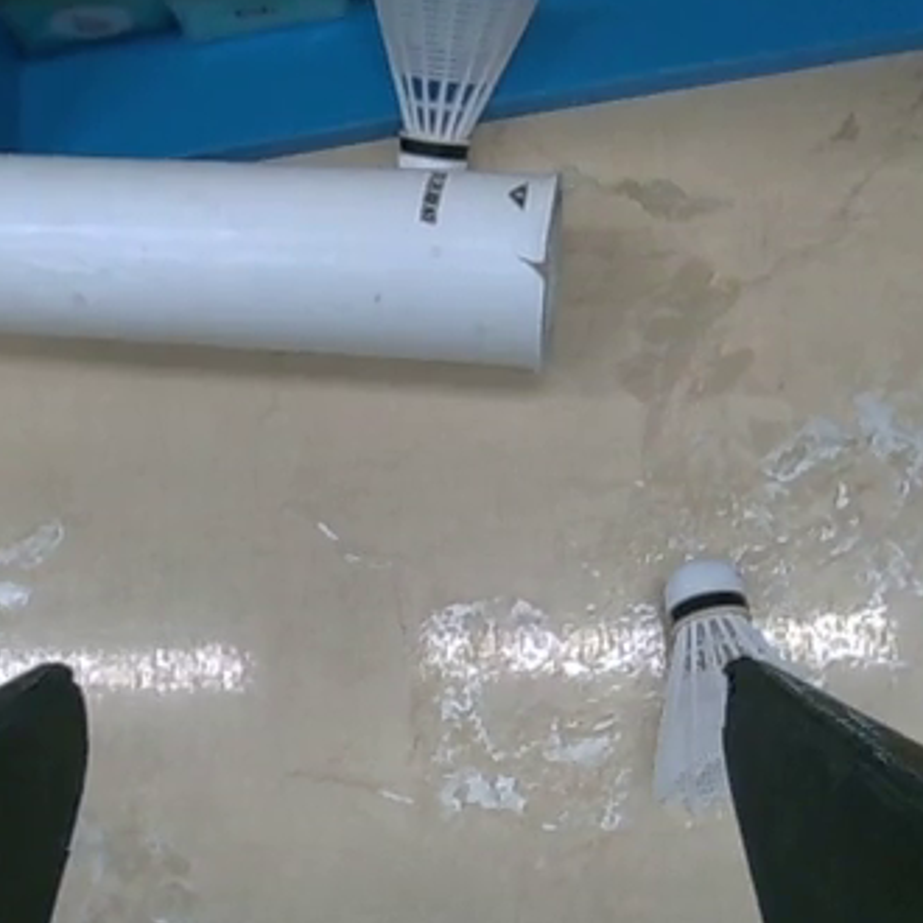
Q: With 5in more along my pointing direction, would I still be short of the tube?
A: Yes
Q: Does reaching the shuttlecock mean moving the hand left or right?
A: Right
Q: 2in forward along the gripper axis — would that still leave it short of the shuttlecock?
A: Yes
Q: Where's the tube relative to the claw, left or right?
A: Left
